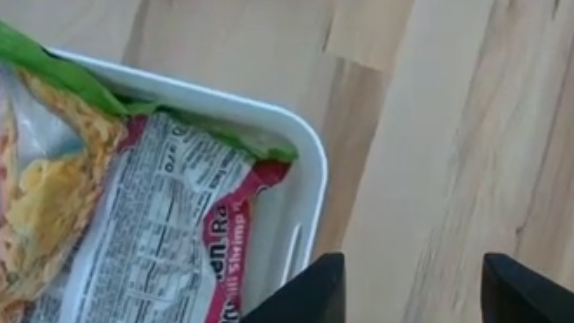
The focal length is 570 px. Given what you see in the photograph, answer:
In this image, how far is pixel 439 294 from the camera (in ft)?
0.984

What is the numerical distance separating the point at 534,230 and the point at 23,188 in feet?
0.832

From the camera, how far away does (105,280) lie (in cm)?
23.7

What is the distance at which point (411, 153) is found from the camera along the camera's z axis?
11.87 inches

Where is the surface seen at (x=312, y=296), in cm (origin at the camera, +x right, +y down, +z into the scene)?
(0.4, 2.0, 8.4)

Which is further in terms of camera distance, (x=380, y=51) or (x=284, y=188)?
(x=380, y=51)

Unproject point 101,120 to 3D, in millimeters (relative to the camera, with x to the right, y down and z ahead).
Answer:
(-68, -15, 222)

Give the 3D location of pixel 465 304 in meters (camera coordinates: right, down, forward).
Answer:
(0.099, 0.080, 0.301)

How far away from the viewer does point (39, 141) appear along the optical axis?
200mm

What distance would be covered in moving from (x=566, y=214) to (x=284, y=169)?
174mm

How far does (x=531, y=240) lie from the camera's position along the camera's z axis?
305 millimetres

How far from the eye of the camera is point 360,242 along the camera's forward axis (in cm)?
29.7

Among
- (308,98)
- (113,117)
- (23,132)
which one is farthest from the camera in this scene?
(308,98)

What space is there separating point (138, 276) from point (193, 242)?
26mm

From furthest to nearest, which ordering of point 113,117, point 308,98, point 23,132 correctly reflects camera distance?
point 308,98
point 113,117
point 23,132

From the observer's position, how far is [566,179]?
1.012 feet

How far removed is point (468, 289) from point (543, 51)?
0.143 metres

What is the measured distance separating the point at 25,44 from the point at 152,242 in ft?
0.290

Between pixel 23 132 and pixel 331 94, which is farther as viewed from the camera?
pixel 331 94

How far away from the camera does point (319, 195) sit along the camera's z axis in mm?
213

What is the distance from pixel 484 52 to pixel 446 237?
0.347ft

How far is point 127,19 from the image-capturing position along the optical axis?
292 millimetres

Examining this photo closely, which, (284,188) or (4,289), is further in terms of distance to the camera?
(284,188)
